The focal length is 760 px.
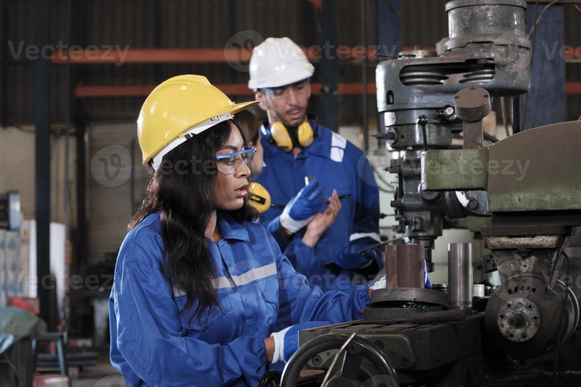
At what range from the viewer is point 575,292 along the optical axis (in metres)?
1.48

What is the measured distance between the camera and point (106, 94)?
10.6m

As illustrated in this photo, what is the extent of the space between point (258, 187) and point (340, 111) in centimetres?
832

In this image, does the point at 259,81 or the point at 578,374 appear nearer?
the point at 578,374

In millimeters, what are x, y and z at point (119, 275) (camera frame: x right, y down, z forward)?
(-314, 152, 1400)

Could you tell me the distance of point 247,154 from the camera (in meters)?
1.62

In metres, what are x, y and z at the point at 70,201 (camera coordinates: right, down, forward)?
(-3.21, 0.11, 11.04)

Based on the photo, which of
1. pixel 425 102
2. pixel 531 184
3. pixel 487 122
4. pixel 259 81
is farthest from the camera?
pixel 487 122

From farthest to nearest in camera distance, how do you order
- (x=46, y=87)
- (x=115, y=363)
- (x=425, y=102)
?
1. (x=46, y=87)
2. (x=425, y=102)
3. (x=115, y=363)

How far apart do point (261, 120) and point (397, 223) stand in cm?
90

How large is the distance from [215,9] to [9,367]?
7399 millimetres

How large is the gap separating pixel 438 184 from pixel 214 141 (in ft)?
1.73

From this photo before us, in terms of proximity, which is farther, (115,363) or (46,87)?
(46,87)

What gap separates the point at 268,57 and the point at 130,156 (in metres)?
8.68

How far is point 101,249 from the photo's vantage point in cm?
1121

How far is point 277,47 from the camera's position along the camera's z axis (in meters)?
2.85

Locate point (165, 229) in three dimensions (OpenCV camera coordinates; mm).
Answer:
(-243, 69, 1480)

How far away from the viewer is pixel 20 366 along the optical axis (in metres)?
4.95

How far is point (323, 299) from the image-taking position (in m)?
1.67

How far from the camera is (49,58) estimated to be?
246 inches

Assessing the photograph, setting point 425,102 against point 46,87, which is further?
point 46,87

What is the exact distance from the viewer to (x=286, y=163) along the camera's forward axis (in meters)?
2.75

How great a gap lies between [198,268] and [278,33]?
10.00 metres
